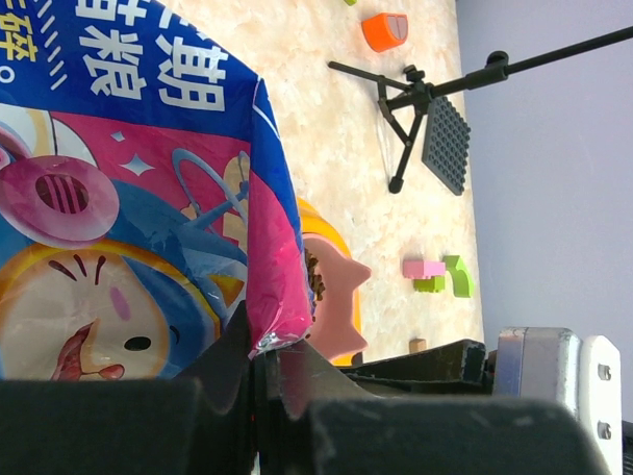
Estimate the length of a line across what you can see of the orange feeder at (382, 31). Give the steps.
True size ~ 5.8 cm
Endpoints: (366, 37), (407, 23)
Size in the image = sqrt((407 - 366)**2 + (37 - 23)**2) = 43 px
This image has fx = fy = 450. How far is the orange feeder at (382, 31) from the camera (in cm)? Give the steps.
Distance from the camera = focal length * true size / size in the image = 450 * 5.8 / 43 = 60.7 cm
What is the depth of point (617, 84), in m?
0.681
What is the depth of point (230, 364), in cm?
9.0
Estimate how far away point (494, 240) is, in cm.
84.7
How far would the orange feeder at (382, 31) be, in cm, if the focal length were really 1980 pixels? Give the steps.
Distance from the camera = focal length * true size / size in the image = 1980 * 5.8 / 43 = 267.1 cm
